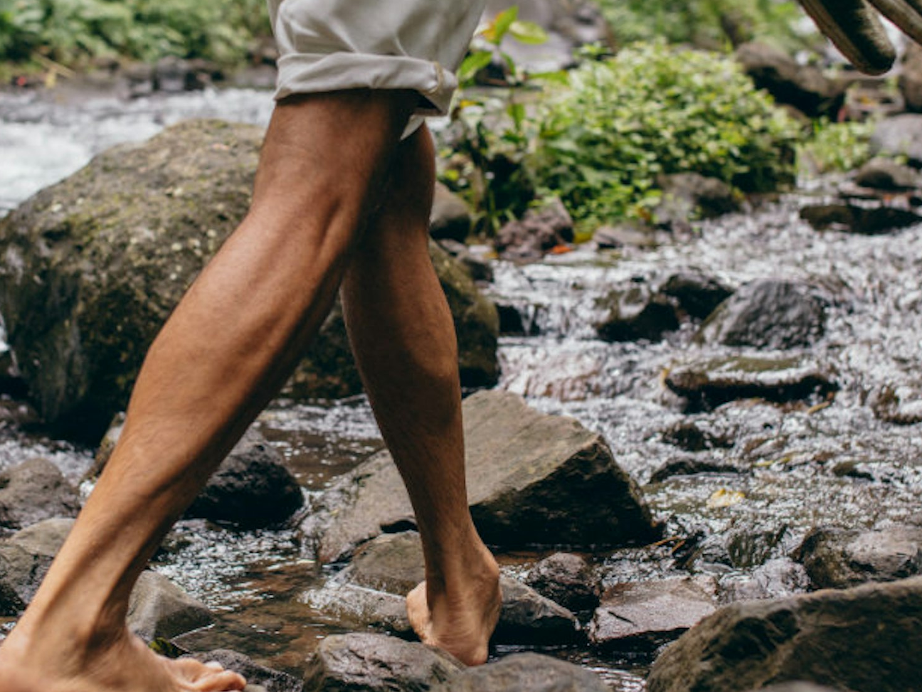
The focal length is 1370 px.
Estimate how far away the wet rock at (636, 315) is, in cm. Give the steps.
Endpoints: (593, 321), (680, 321)
Real size ≈ 29.8 cm
Apparent size = 680 - 593 = 87 px
Depth = focal length · real size / apparent size = 1370 · 29.8 / 87 = 469.3 cm
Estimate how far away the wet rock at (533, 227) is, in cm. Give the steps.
Endpoints: (500, 253), (568, 213)
Real size ≈ 35.2 cm
Apparent size = √((568 - 500)² + (253 - 213)²) = 79 px
Depth = focal length · real size / apparent size = 1370 · 35.2 / 79 = 610.4 cm
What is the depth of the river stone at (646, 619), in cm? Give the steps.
Endpoints: (591, 624), (715, 608)
Real size ≈ 20.7 cm
Apparent size = √((715 - 591)² + (624 - 608)²) = 125 px
Depth = focal length · real size / apparent size = 1370 · 20.7 / 125 = 226.9 cm
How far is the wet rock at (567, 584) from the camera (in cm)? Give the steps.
Endpoints: (532, 567), (599, 604)
Real size ≈ 13.8 cm
Apparent size = √((599 - 532)² + (604 - 567)²) = 77 px
Depth = focal length · real size / apparent size = 1370 · 13.8 / 77 = 245.5 cm
